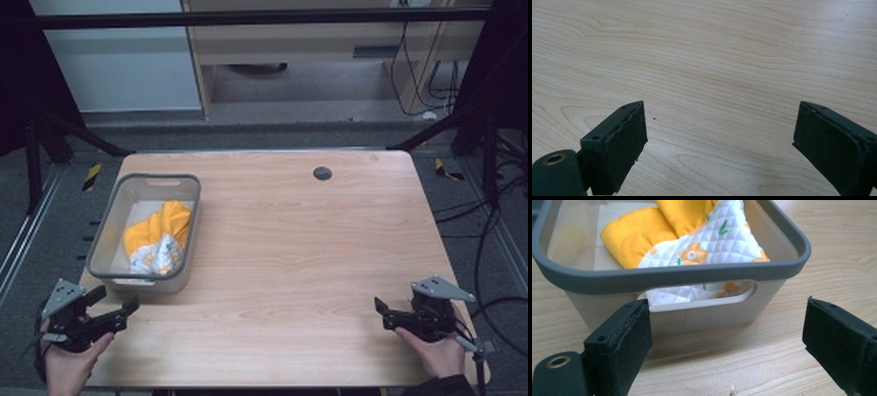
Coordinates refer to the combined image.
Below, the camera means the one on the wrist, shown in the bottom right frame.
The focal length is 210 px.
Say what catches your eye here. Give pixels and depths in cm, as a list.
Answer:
- grey bin (667, 275): 12.0 cm

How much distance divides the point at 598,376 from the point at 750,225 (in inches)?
8.79

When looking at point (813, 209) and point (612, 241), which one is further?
point (813, 209)

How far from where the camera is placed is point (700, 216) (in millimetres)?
218

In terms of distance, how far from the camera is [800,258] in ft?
0.487

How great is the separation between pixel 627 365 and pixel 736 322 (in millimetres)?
143

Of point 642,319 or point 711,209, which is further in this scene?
point 711,209

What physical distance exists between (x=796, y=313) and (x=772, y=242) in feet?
0.291

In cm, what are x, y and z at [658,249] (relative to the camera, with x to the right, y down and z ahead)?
(-4.6, -4.8, 20.7)

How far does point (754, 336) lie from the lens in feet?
0.675

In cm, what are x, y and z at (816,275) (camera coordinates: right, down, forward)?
(15.9, -3.2, 28.9)

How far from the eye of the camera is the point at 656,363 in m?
0.172

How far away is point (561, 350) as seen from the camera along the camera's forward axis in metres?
0.165

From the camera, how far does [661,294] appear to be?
0.188 m

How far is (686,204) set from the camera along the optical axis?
0.760 feet

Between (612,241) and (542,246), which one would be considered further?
(612,241)

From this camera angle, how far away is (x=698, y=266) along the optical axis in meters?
0.125

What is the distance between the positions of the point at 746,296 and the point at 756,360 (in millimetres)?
65
